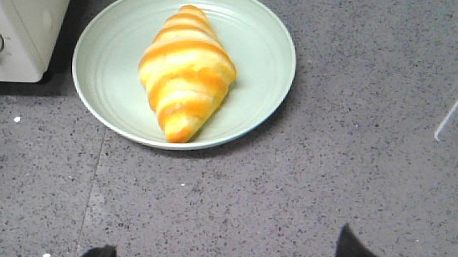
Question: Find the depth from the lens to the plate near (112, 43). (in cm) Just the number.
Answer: 39.5

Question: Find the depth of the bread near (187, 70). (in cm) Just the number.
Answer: 33.0

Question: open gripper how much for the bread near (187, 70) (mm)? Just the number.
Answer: 74

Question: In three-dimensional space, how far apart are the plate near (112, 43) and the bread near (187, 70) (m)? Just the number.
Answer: 0.107

